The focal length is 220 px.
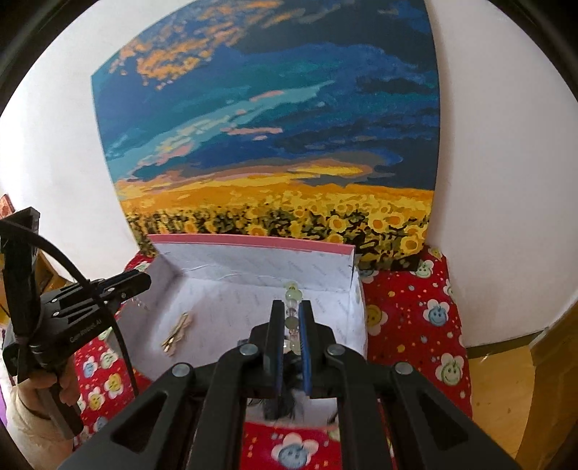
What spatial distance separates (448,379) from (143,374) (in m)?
0.35

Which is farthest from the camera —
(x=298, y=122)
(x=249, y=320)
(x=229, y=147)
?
(x=249, y=320)

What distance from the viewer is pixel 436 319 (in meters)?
0.21

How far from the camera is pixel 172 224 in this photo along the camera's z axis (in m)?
0.32

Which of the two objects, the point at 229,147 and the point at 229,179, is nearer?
the point at 229,147

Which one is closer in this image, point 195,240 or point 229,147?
point 229,147

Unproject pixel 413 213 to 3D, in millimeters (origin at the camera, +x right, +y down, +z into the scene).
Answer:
(144, -43, 228)

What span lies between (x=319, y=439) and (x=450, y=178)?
33.7 cm

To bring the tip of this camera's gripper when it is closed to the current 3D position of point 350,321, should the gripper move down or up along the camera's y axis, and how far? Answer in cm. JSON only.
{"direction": "down", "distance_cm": 4.1}

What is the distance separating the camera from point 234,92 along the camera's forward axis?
0.620 ft

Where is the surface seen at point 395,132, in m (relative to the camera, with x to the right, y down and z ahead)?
(0.105, -0.118, 0.182)

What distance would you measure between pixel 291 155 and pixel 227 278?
0.18 metres

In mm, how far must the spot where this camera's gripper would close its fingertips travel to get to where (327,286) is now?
142

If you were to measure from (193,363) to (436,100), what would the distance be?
0.39 metres

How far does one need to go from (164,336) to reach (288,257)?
195mm

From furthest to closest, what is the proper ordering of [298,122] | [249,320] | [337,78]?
[249,320] > [298,122] > [337,78]

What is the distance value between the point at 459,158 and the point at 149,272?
456 mm

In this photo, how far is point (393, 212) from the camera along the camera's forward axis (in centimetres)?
23.4

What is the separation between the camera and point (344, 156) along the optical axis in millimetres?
211

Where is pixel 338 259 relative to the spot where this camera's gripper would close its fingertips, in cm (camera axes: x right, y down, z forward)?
(4.7, -2.8, 8.6)

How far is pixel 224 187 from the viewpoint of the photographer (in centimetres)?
26.2

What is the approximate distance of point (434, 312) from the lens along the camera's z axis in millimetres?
219

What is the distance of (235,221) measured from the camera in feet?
0.95

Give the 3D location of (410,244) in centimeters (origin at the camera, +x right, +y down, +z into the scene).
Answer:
(15.3, -0.8, 25.2)

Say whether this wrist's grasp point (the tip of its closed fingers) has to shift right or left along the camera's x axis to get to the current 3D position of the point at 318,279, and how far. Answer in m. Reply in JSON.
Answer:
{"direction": "right", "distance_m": 0.032}

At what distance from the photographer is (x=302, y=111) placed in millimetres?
192
